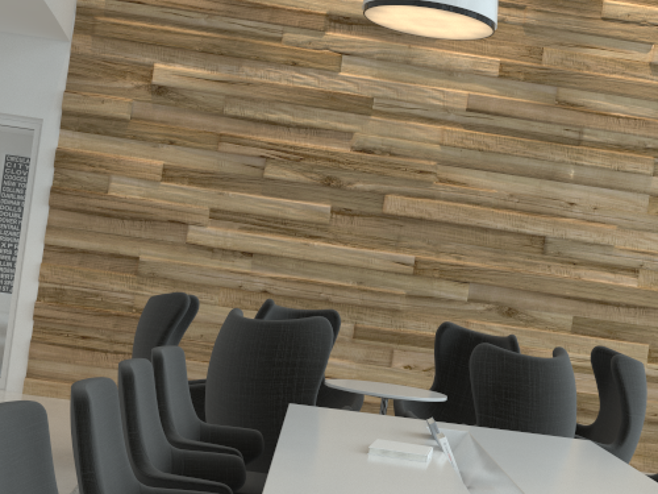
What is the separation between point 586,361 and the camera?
1032 cm

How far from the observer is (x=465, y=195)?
10403 mm

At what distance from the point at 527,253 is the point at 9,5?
186 inches

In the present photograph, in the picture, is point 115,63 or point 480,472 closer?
point 480,472

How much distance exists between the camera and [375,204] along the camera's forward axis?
10.5 m

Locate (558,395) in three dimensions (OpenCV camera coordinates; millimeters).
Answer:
(1233, 800, 6167)

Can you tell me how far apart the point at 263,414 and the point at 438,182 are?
4736 mm

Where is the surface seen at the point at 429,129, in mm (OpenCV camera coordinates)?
(903, -1047, 10448)

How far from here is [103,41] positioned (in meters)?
10.6

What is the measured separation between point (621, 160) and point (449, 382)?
9.50 ft

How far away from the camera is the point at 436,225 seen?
1044 centimetres

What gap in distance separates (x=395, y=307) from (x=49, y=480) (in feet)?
24.7

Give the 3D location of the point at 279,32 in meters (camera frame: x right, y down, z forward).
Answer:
(-0.42, -1.89, 10.53)

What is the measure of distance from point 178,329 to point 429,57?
154 inches

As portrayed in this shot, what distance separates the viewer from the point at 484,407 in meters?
6.11

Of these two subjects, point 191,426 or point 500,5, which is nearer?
point 191,426

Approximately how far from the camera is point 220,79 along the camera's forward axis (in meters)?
10.5

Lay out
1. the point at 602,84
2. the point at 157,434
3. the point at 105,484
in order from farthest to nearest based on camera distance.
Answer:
the point at 602,84
the point at 157,434
the point at 105,484

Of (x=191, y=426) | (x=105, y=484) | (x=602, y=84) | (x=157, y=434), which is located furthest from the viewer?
(x=602, y=84)

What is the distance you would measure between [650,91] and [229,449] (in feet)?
22.4

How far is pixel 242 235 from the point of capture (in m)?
10.5

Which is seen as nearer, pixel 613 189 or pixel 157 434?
pixel 157 434

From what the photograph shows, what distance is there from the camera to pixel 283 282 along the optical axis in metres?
10.4
